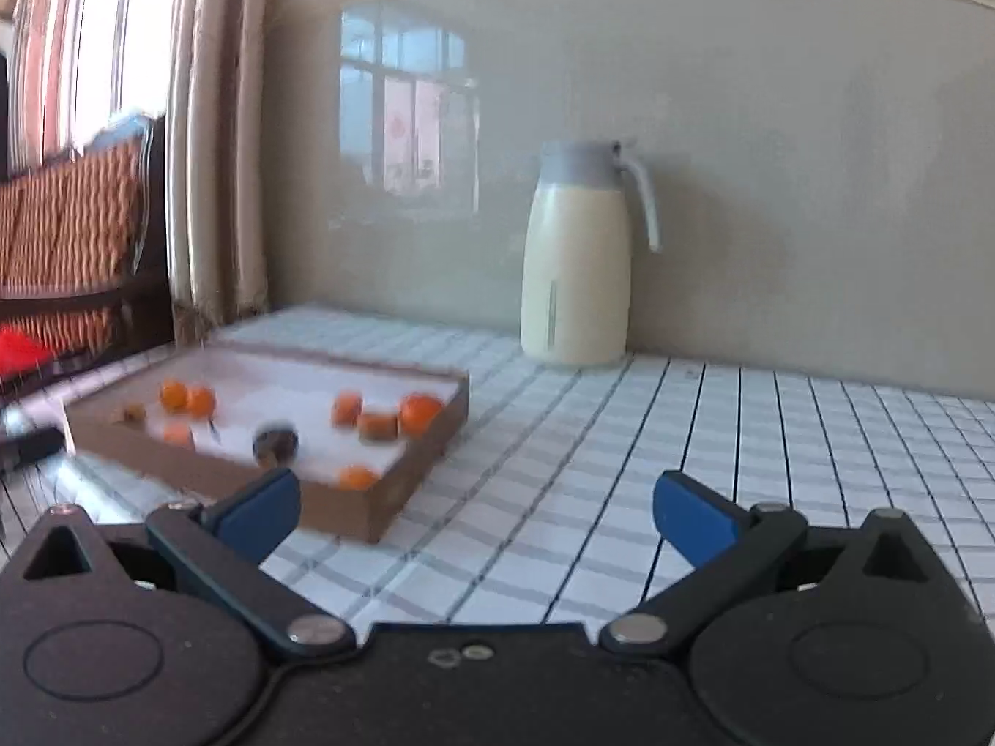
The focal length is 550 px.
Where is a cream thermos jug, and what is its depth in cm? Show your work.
Location: (575, 294)
Edge pixels: (583, 365), (600, 141)
Size in the image = √((600 - 583)² + (365 - 141)²) = 225 px
Actual size ≈ 26.2 cm
Distance = focal length × actual size / size in the image = 550 × 26.2 / 225 = 64.0 cm
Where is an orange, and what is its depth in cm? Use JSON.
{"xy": [172, 394], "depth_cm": 48.4}
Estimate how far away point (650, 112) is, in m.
0.64
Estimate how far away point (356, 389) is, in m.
0.54
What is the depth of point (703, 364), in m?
0.67
